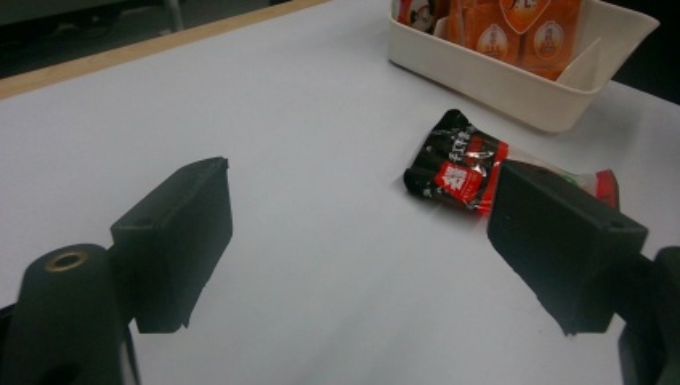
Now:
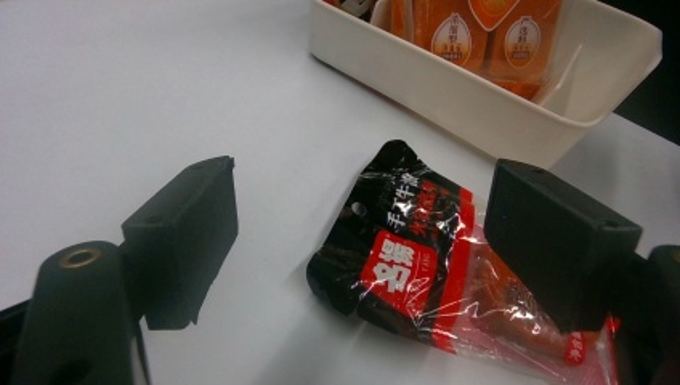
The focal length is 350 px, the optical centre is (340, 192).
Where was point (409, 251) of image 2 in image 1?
[464, 172]
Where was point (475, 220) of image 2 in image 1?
[507, 160]
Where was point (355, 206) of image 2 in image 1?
[428, 148]
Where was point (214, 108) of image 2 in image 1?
[332, 97]
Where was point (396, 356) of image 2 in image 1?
[457, 224]
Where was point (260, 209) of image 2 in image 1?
[370, 151]
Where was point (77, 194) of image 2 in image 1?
[271, 142]
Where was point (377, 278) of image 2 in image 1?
[444, 181]
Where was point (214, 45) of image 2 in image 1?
[323, 58]
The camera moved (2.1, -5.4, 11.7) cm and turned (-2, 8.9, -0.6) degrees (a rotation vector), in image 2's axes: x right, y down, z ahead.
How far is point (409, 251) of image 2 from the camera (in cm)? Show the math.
Match in image 1: (464, 172)
Lens distortion: small
With the camera's turn undone = (464, 172) rotated by (2, -8.9, 0.6) degrees = (406, 162)
Shift in y = 162 - 251 = -89 px
Pixels from centre = 162 - 192 = -30 px
Depth = (focal length · move down - pixels from centre · move ahead) / shift = (350 · (-5.4) - (-30) · 11.7) / (-89) = (-1890 - (-351)) / (-89) = -1539 / (-89) = 17.3 cm
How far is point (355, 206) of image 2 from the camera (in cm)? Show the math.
Match in image 1: (428, 148)
Lens distortion: small
With the camera's turn undone = (428, 148) rotated by (2, -8.9, 0.6) degrees = (373, 137)
Shift in y = 137 - 206 = -69 px
Pixels from centre = 137 - 192 = -55 px
Depth = (focal length · move down - pixels from centre · move ahead) / shift = (350 · (-5.4) - (-55) · 11.7) / (-69) = (-1890 - (-643.5)) / (-69) = -1246.5 / (-69) = 18.1 cm
